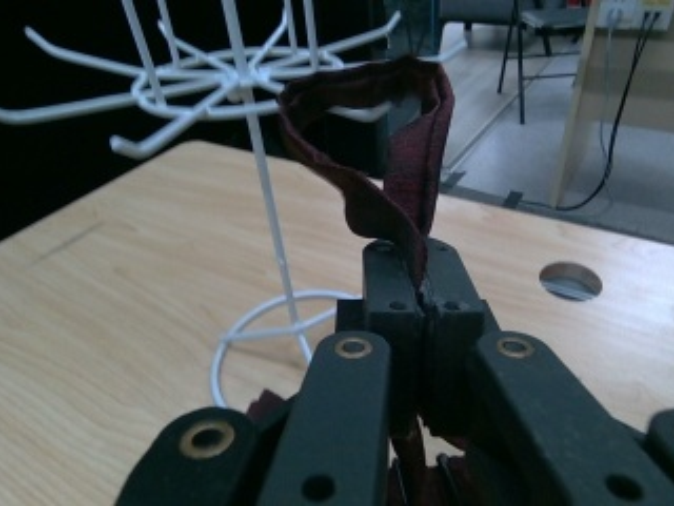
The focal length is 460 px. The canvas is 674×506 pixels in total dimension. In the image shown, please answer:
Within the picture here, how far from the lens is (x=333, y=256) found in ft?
1.405

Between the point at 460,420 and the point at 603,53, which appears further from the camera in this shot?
the point at 603,53

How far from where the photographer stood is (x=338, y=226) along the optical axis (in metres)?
0.466

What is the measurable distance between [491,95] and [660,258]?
2.296 m

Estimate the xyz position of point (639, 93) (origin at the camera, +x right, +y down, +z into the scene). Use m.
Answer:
(0.933, -0.491, 1.339)

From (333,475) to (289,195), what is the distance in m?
0.488

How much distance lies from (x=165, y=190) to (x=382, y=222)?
51.8 centimetres

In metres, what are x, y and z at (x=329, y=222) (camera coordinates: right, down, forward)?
(-0.007, -0.031, 0.473)

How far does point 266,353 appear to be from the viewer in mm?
348

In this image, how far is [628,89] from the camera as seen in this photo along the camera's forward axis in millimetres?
1342

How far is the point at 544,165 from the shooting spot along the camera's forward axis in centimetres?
181.6

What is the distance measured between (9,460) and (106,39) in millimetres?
812

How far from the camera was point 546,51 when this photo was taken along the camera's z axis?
9.134ft

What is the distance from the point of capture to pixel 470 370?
76mm

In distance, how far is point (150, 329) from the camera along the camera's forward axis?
1.259 feet

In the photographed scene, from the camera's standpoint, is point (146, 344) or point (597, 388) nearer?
point (597, 388)

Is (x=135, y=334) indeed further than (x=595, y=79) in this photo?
No

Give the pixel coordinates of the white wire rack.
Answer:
(241,95)
